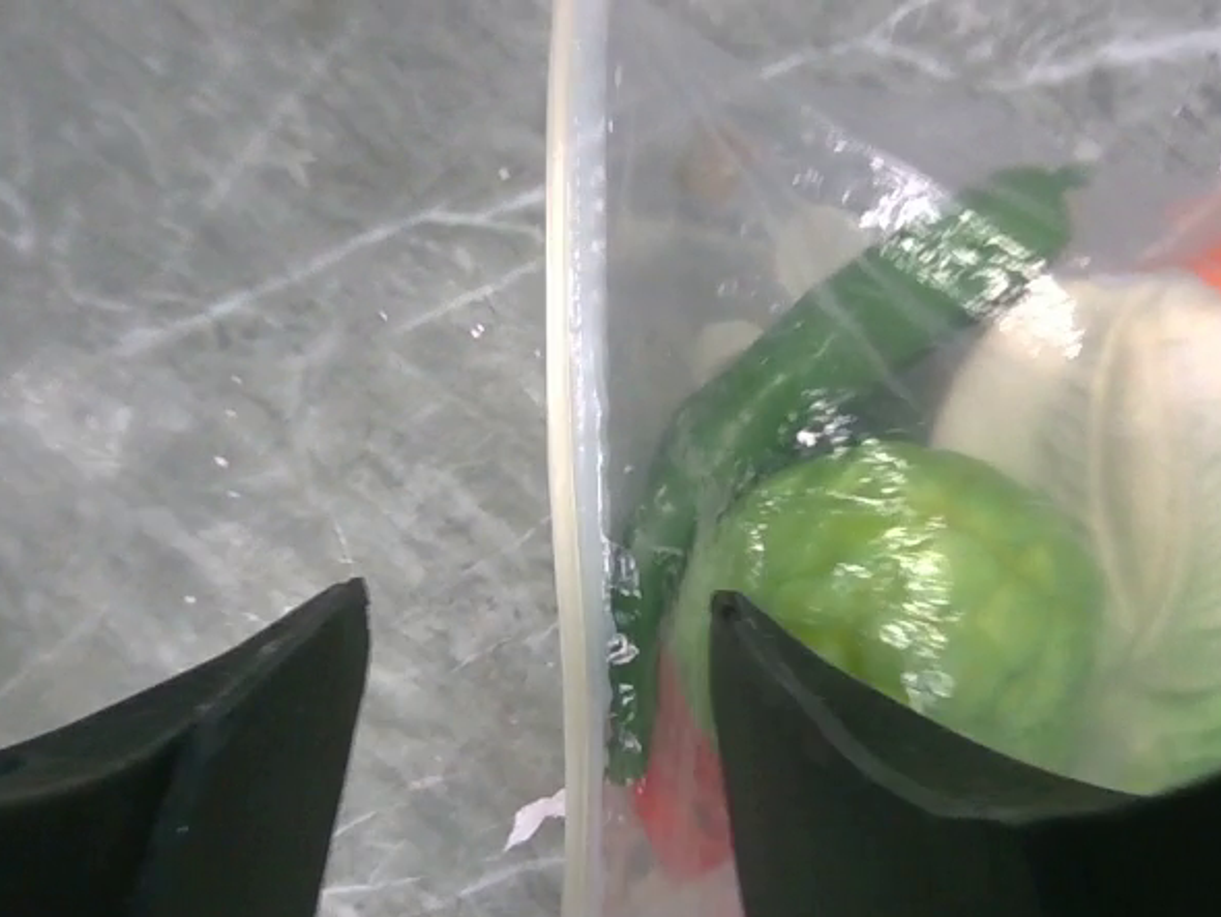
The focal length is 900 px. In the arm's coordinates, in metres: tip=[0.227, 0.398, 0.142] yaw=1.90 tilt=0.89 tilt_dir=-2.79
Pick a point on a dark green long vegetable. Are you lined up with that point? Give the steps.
Dark green long vegetable: pixel (909, 311)
Going straight down, the gripper lands at: (548, 585)
Gap right in the picture ≈ 0.074 m
Gap up in the picture ≈ 0.056 m
Picture right, in the arm's axes = (cos(yaw), sin(yaw)) = (cos(1.90), sin(1.90)) = (-0.323, 0.946)
Picture up, in the arm's axes = (-sin(yaw), cos(yaw)) = (-0.946, -0.323)
Move = gap right × picture right + gap up × picture up = 0.074 × (-0.323, 0.946) + 0.056 × (-0.946, -0.323) = (-0.077, 0.052) m
Goal = tip + move = (0.227, 0.398) + (-0.077, 0.052) = (0.150, 0.450) m
Distance to move = √((-0.077)² + 0.052²) = 0.093 m
Lined up (within 0.02 m)? 0.093 ≥ 0.02, so no
